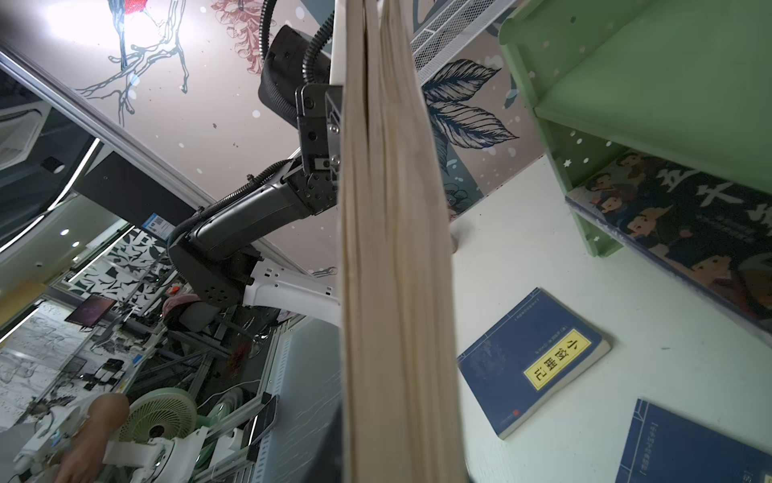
[request] Suppose the cartoon book @ column 695, row 220 was accidentally set down in the navy book @ column 540, row 346's spot. To return it, should it go right or left in this view?
(A) left (B) right
[reply] B
[request] After mirroring the image top-to-bottom, which would appear higher, the cartoon book @ column 695, row 220 or the navy book @ column 540, row 346?
(A) the cartoon book (B) the navy book
[reply] B
[request] A time-of-flight sensor at the camera times light round trips. Which gives the shorter round trip: the cartoon book @ column 695, row 220 or the navy book @ column 540, row 346?
(A) the navy book (B) the cartoon book
[reply] B
[request] Consider two statements: the navy book @ column 540, row 346 is to the right of the cartoon book @ column 695, row 220, and the navy book @ column 540, row 346 is to the left of the cartoon book @ column 695, row 220. Which statement holds, the second claim or the first claim?
(A) the second claim (B) the first claim
[reply] A
[request] If the rule is 'grab the cartoon book @ column 695, row 220 unless it is farther from the camera than the navy book @ column 540, row 346', should the cartoon book @ column 695, row 220 be grabbed?
(A) yes (B) no
[reply] A
